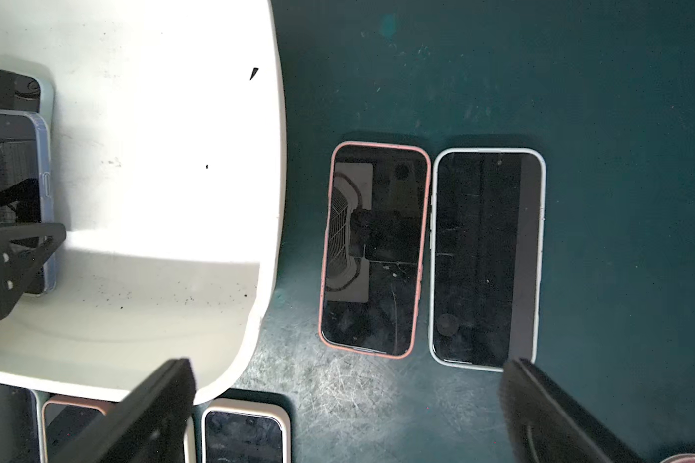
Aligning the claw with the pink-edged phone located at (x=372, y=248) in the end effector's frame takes 1.0 inches right and 2.5 inches down.
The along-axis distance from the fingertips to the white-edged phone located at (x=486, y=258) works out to 5.5 inches.
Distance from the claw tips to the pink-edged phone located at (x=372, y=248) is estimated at 6.5 inches.
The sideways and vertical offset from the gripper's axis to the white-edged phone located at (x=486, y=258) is 4.3 inches right and 2.5 inches down.
